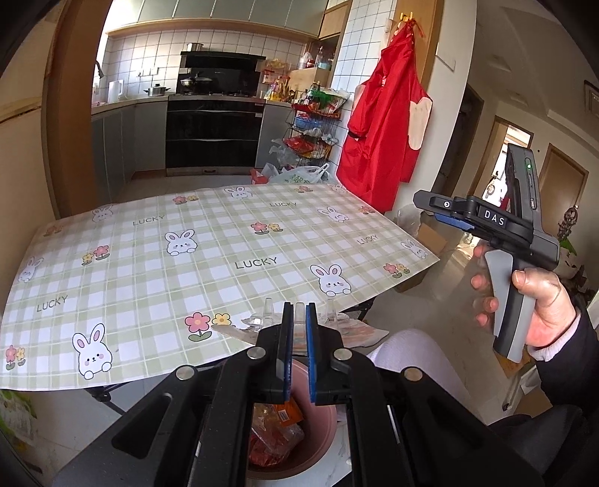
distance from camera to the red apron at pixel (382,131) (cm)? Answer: 87.4 cm, roughly.
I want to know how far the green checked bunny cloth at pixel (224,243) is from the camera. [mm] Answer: 502 mm or so.
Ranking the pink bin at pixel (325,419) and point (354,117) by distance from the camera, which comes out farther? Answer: point (354,117)
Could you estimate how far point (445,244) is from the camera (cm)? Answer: I'd estimate 126.5 cm.
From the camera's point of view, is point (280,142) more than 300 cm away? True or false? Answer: false
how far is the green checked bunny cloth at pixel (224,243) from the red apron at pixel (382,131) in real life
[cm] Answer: My estimate is 82.5 cm.
